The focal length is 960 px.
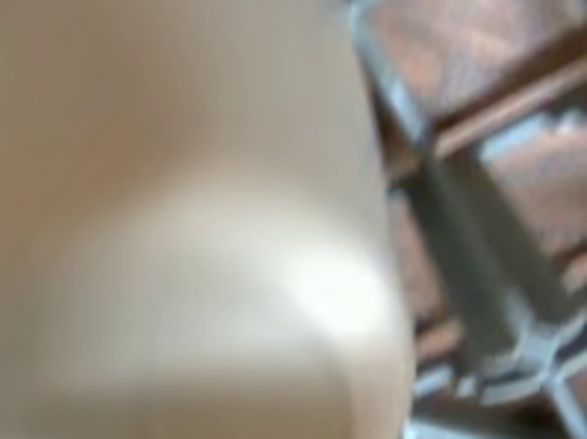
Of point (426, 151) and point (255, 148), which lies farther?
point (426, 151)

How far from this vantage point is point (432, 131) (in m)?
0.19

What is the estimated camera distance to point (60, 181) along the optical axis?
3.76 inches

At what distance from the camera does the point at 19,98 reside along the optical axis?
0.336 ft

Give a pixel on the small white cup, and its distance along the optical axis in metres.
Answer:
(107, 219), 0.093 metres

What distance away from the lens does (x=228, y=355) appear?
0.321 ft

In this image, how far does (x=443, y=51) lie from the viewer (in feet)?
0.60

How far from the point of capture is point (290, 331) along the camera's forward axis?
99 millimetres

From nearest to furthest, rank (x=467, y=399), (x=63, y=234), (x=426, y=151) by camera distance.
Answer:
(x=63, y=234) → (x=426, y=151) → (x=467, y=399)

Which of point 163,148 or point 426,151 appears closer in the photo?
point 163,148

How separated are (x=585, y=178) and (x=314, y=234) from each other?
10.7 cm

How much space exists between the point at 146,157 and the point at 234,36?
23 mm

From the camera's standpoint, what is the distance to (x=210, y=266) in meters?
0.10

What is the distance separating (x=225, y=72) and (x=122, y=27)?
0.01m

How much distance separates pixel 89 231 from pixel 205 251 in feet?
0.04

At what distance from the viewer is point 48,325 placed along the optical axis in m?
0.09

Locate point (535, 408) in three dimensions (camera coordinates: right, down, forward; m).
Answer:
(0.048, 0.039, 0.203)

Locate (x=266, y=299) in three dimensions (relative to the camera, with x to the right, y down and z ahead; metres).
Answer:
(-0.003, 0.008, 0.097)
